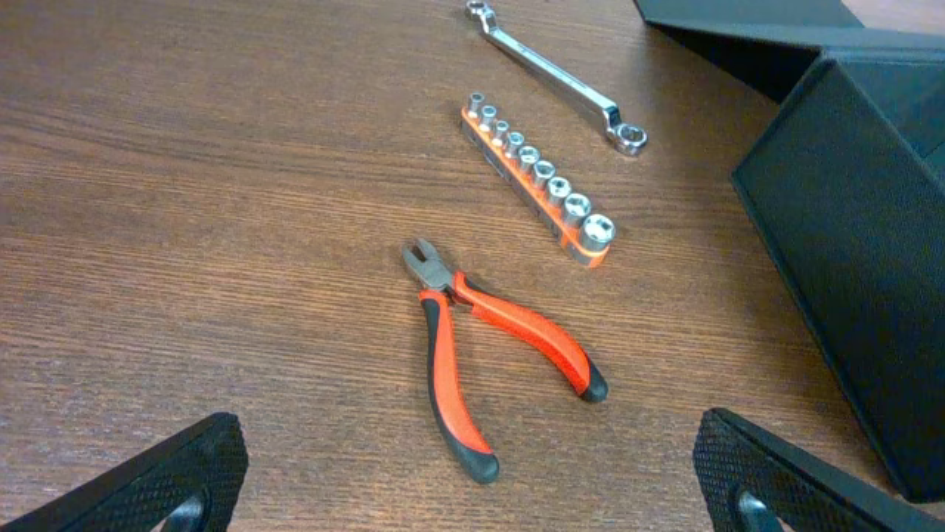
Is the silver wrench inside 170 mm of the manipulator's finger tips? No
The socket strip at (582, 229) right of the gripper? Yes
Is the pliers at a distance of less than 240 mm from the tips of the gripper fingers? Yes
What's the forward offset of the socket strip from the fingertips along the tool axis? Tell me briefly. About 145 mm, forward only.
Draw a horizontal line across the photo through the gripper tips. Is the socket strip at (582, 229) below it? No.
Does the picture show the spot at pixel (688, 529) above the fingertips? No.
